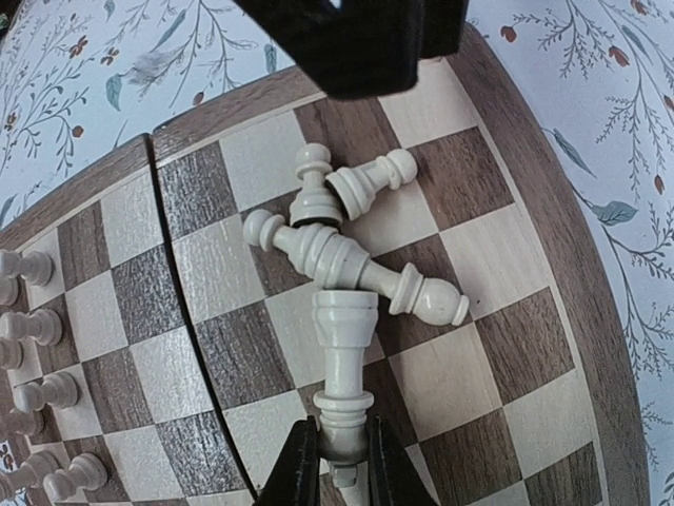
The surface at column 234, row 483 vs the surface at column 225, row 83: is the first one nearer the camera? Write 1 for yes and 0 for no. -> 1
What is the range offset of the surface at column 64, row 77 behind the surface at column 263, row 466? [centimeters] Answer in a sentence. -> The surface at column 64, row 77 is farther by 7.3 cm.
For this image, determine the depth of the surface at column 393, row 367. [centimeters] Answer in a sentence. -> It's roughly 10.6 cm from the lens.
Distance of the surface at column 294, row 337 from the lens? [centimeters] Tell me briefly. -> About 11.0 cm from the camera.
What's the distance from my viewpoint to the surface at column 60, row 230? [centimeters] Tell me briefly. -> Estimated at 12.6 cm.
